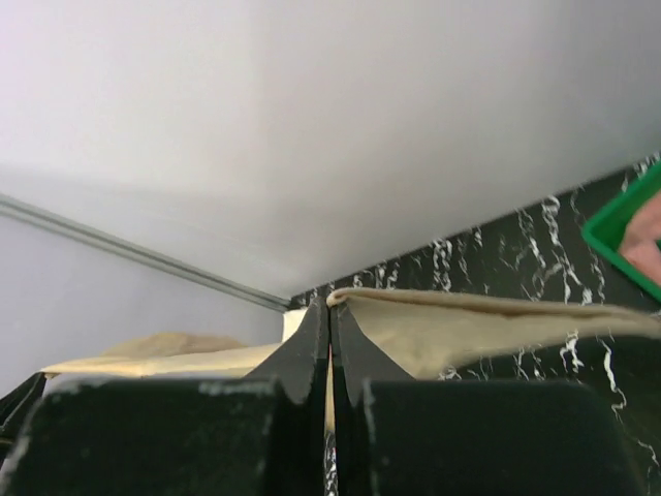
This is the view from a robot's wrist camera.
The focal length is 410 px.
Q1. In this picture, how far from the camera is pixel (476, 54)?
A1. 454 millimetres

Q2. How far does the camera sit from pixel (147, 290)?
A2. 940 millimetres

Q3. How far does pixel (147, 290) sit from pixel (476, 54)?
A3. 832 millimetres

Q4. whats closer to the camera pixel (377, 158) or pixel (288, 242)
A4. Pixel (377, 158)

